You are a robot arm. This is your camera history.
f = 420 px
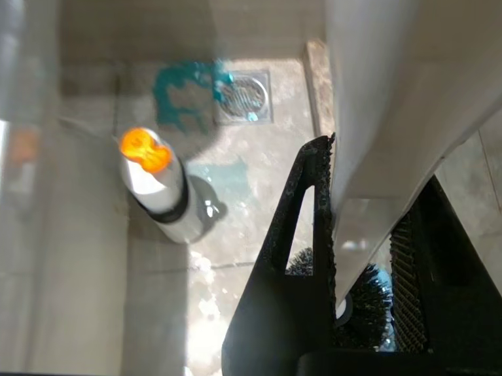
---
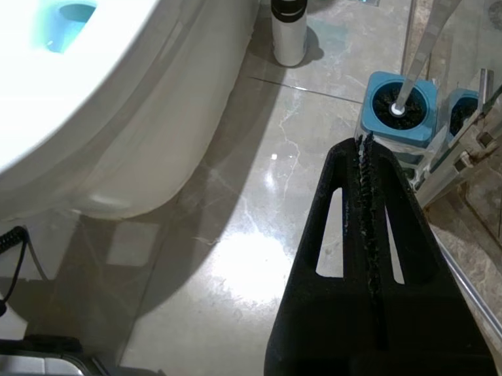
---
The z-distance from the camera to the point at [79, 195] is 18 inches.
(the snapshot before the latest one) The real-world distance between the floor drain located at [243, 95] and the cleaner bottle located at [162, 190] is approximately 13 inches.
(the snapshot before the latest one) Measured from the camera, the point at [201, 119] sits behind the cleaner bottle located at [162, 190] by 11 inches.
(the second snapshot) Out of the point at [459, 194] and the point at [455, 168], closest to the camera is the point at [455, 168].
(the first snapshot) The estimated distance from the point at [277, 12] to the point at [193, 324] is 19 inches.
